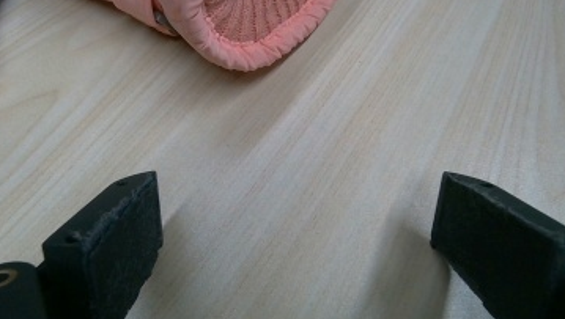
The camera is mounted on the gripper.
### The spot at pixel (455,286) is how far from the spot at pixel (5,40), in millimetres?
That's roughly 192 mm.

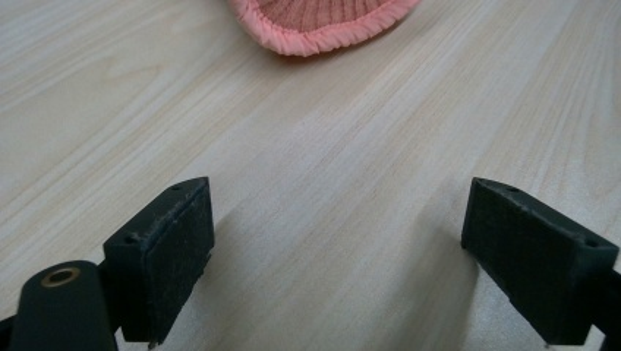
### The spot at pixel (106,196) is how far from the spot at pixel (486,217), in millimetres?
That's roughly 121 mm.

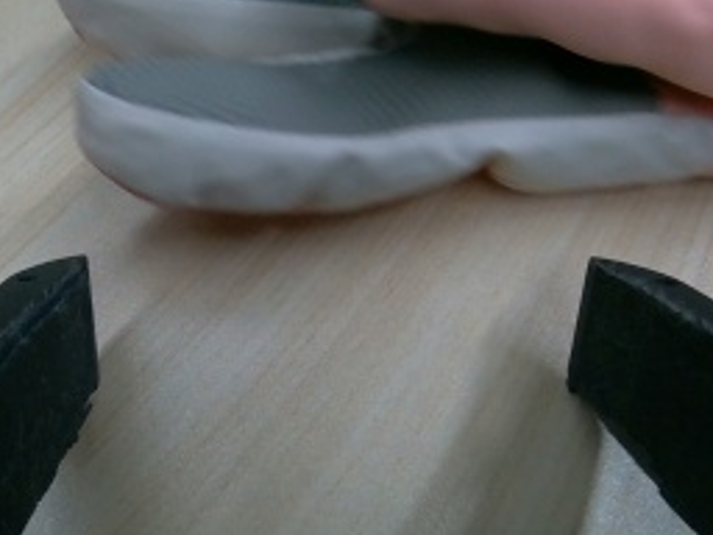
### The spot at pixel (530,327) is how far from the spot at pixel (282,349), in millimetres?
That's roughly 45 mm.

